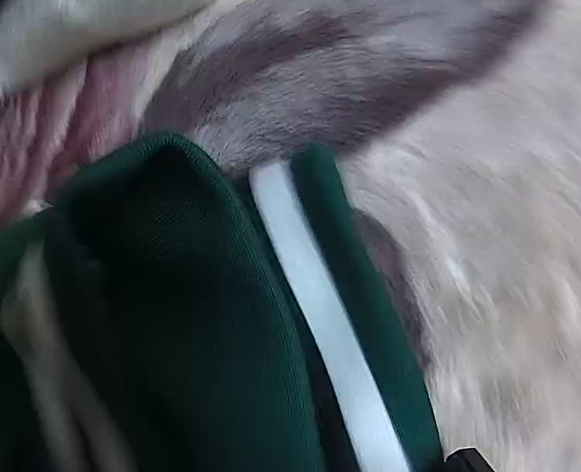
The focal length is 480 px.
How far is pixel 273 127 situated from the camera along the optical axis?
0.710 feet

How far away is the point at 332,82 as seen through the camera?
0.670ft

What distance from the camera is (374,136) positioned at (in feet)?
0.623

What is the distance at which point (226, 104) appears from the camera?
23.2 cm

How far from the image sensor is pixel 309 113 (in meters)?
0.208

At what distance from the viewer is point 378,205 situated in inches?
7.20

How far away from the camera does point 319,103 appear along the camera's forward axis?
0.676 ft

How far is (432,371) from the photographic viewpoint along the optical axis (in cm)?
16.2

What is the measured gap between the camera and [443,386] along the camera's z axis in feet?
0.519
